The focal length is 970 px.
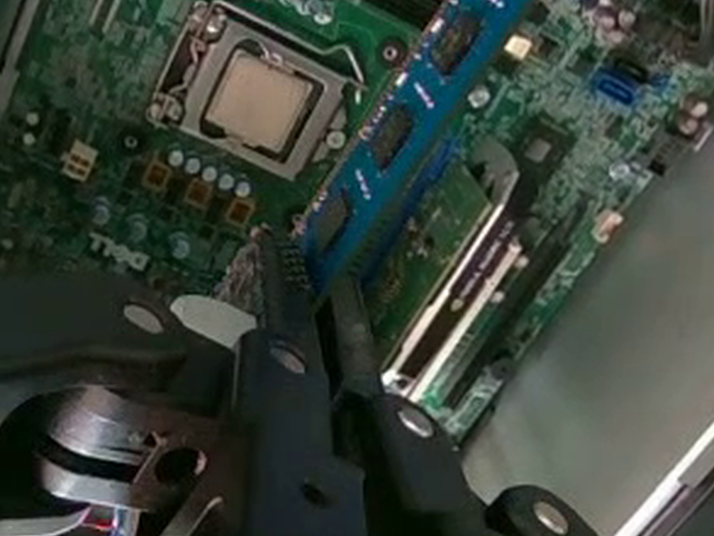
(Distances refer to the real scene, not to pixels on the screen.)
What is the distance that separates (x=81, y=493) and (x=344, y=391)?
39 millimetres

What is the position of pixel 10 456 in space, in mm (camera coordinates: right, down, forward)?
(-42, 23, 111)

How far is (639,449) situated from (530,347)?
4.16 inches

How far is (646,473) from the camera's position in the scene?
0.318 m

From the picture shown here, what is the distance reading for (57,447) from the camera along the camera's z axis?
0.112 m

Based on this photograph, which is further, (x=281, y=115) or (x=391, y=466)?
(x=281, y=115)

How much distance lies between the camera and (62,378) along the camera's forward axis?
0.102 metres

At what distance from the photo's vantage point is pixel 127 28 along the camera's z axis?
1.195ft

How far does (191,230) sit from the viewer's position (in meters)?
0.399

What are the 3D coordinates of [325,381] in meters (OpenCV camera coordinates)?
(-0.004, 0.014, 0.122)

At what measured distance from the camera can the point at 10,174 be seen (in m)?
0.381

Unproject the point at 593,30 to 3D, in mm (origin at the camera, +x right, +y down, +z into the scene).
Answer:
(86, -87, 383)

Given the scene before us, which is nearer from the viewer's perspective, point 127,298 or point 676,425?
point 127,298

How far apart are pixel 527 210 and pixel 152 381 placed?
0.313 m

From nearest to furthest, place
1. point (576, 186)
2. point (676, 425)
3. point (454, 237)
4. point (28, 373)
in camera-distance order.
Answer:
1. point (28, 373)
2. point (676, 425)
3. point (454, 237)
4. point (576, 186)

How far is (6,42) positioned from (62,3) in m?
0.027

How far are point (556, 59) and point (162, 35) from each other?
149 mm

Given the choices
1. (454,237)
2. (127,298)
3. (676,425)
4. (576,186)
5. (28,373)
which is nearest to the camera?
(28,373)

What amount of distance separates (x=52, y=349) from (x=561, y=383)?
0.332 meters

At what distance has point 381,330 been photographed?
0.369 metres

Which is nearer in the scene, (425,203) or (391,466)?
(391,466)

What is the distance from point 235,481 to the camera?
0.094 metres

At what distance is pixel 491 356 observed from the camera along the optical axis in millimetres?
435
